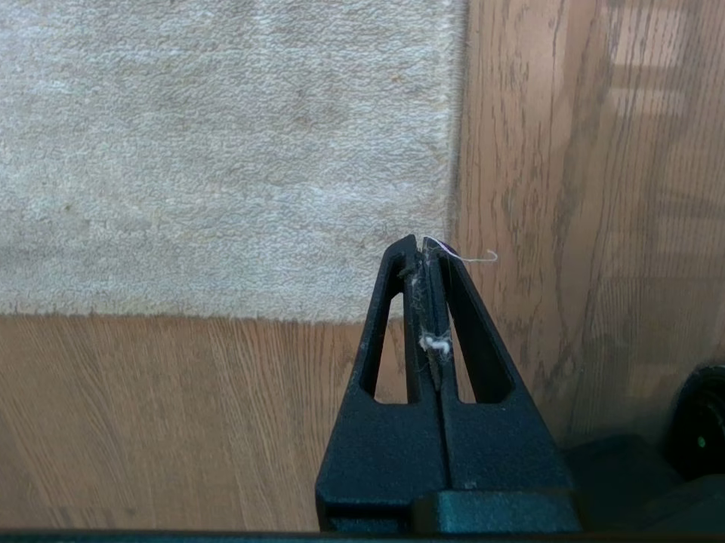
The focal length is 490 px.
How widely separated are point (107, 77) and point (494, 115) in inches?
12.47

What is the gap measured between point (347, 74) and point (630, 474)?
1.383ft

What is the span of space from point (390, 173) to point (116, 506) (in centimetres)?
55.9

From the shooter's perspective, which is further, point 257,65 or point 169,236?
point 169,236

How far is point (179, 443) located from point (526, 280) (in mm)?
435

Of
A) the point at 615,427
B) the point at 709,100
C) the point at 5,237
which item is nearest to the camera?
the point at 709,100

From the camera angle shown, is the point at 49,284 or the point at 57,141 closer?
the point at 57,141

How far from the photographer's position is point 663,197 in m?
0.421

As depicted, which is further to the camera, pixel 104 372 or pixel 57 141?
pixel 104 372

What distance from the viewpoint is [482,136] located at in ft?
1.351

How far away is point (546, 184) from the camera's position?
0.424 m

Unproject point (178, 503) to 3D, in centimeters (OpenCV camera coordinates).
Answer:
(-23.3, 29.5, 61.9)

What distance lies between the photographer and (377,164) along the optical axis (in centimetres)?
41.3

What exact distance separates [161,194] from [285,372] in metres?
0.218

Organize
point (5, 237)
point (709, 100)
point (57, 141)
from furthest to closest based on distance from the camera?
point (5, 237)
point (57, 141)
point (709, 100)

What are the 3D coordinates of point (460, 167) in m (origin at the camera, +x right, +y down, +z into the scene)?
(0.085, -0.090, 0.423)

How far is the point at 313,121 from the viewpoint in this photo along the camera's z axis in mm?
404

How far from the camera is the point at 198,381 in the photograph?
53.6 cm

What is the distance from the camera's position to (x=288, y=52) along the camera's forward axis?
384 millimetres

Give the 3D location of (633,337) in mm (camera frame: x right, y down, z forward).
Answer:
(273, 67, 480)

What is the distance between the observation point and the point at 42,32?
15.39 inches

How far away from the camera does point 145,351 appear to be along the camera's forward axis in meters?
0.524

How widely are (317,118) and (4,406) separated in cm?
51.0
